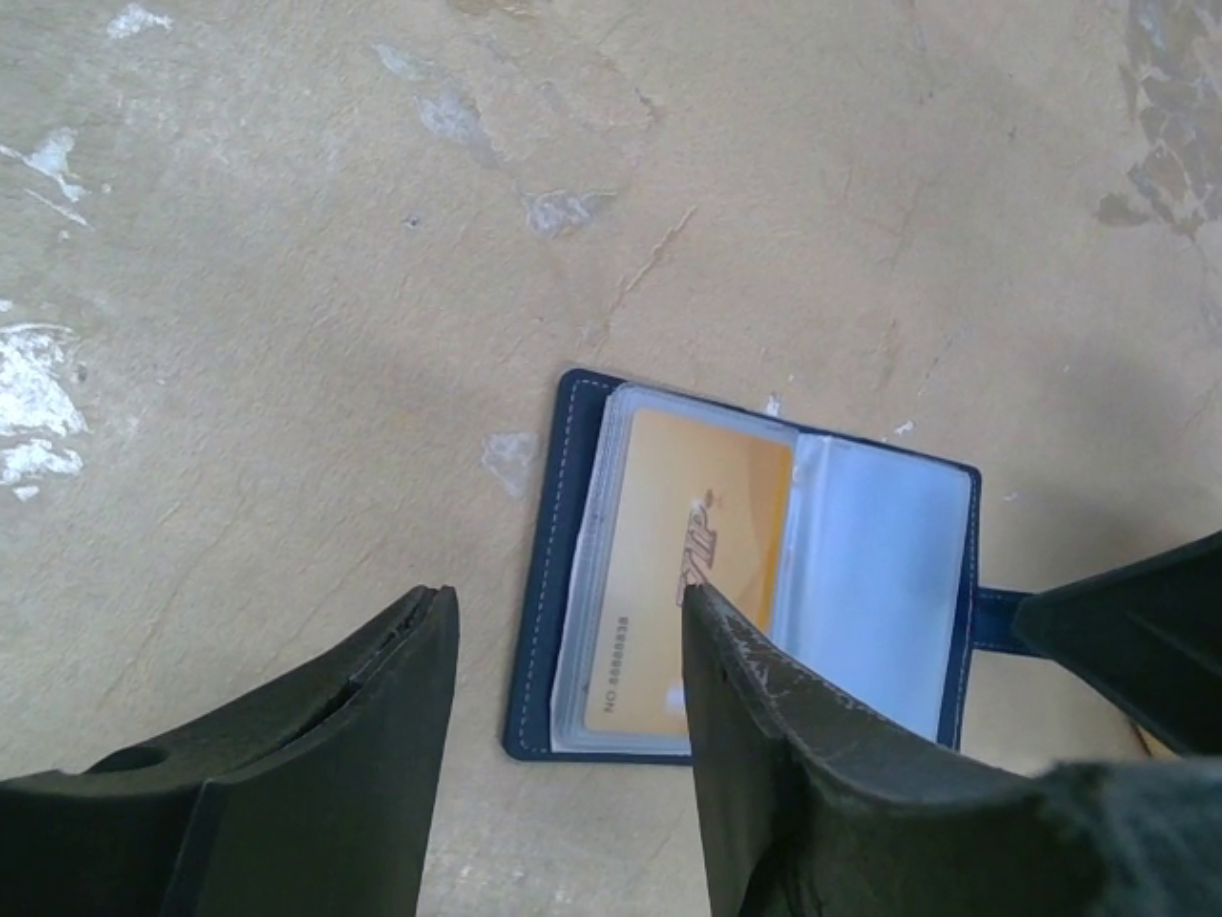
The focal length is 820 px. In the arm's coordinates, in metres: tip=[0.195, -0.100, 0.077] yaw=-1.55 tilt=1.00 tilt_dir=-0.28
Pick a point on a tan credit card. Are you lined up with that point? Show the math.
Tan credit card: at (701, 511)
Where the gripper would land if lowered vertically: (465, 587)
Offset right in the image ≈ 0.063 m
Offset up in the image ≈ 0.020 m
Image right, in the arm's axes = (cos(yaw), sin(yaw)) = (cos(-1.55), sin(-1.55)) = (0.021, -1.000)
Image up, in the arm's axes = (-sin(yaw), cos(yaw)) = (1.000, 0.021)
Move = offset right × image right + offset up × image up = 0.063 × (0.021, -1.000) + 0.020 × (1.000, 0.021) = (0.021, -0.063) m
Goal = tip + move = (0.195, -0.100) + (0.021, -0.063) = (0.216, -0.163) m
Distance to move = √(0.021² + (-0.063)²) = 0.066 m
Lined up (within 0.02 m)? 0.066 ≥ 0.02, so no
